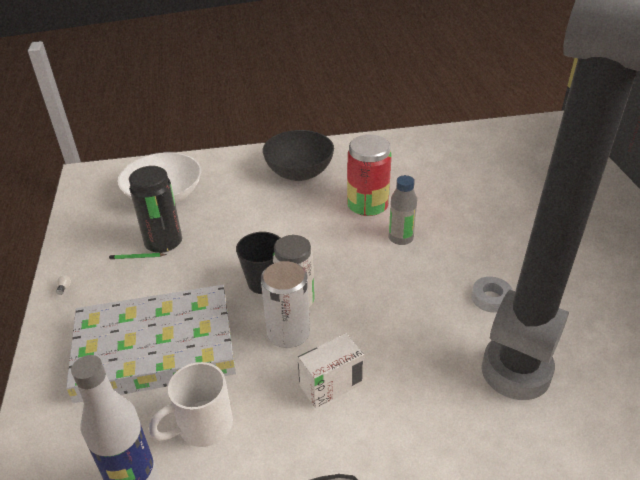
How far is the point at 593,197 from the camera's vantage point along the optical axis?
0.69 m

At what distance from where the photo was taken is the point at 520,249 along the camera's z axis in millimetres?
1101

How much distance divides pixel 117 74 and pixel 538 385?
2.95m

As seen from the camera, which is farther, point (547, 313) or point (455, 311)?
point (455, 311)

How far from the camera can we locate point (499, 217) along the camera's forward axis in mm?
1171

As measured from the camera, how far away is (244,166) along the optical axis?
51.98 inches

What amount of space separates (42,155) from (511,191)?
7.008 ft

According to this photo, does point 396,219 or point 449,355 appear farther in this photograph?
point 396,219

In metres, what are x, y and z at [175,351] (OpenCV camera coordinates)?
(-0.206, 0.159, 0.897)

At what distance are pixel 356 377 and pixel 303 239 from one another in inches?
8.70

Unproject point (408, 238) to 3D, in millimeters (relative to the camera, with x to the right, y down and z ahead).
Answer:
(156, -3, 1111)

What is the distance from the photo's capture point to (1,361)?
1827 mm

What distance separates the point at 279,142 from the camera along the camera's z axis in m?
1.31

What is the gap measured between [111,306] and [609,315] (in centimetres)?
77.0

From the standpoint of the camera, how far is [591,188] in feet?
2.22

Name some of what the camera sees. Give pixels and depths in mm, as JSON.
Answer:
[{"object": "jar", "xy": [155, 208], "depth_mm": 1047}, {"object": "bowl", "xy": [298, 154], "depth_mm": 1329}]

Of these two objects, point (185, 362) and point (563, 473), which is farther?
point (185, 362)

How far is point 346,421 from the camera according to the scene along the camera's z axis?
84.5cm
